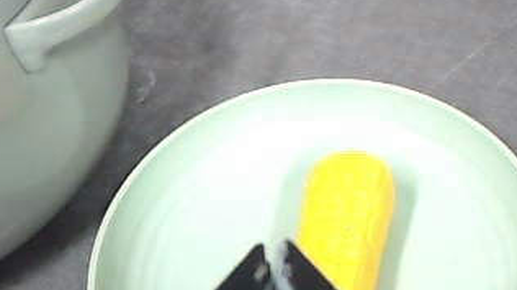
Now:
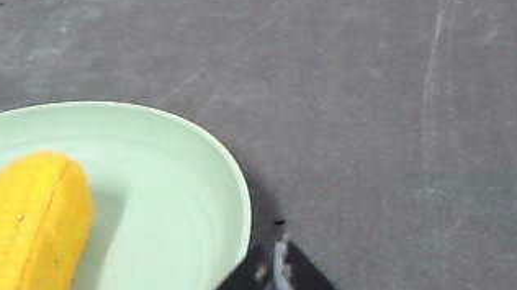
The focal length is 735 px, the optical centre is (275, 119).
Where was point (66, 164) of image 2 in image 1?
[381, 170]
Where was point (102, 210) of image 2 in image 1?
[395, 199]
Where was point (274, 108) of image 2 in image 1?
out of view
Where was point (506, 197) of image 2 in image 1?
out of view
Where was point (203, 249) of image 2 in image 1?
[497, 271]
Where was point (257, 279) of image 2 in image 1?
on the gripper
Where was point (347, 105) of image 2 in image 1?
out of view
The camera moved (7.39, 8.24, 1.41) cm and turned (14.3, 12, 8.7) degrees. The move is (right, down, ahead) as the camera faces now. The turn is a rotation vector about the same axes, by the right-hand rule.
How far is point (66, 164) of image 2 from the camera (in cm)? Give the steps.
Same point in image 1: (381, 170)
Lens distortion: small
With the camera's turn undone = (381, 170) rotated by (-14.3, -12, -8.7) degrees = (249, 354)
Disparity in y = 354 - 164 = 190 px
Pixels from centre = 354 - 119 = 235 px
Depth = (focal length · move down - pixels from centre · move ahead) / disparity = (735 · 8.24 - 235 · 1.41) / 190 = (6056.4 - 331.35) / 190 = 5725.05 / 190 = 30.1 cm
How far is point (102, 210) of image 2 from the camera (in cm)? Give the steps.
Same point in image 1: (395, 199)
Lens distortion: small
With the camera's turn undone = (395, 199) rotated by (-14.3, -12, -8.7) degrees = (268, 383)
Disparity in y = 383 - 210 = 173 px
Pixels from centre = 383 - 119 = 264 px
Depth = (focal length · move down - pixels from centre · move ahead) / disparity = (735 · 8.24 - 264 · 1.41) / 173 = (6056.4 - 372.24) / 173 = 5684.16 / 173 = 32.9 cm
